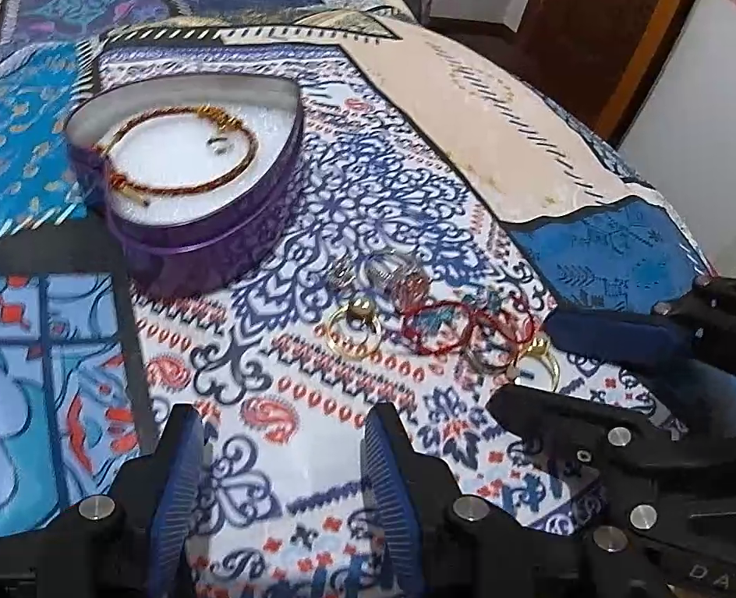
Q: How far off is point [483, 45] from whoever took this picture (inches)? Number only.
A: 75.5
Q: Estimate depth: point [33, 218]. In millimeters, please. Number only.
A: 162
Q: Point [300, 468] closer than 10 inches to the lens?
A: yes
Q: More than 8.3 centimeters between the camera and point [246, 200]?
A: yes
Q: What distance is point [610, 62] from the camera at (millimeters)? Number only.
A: 1527
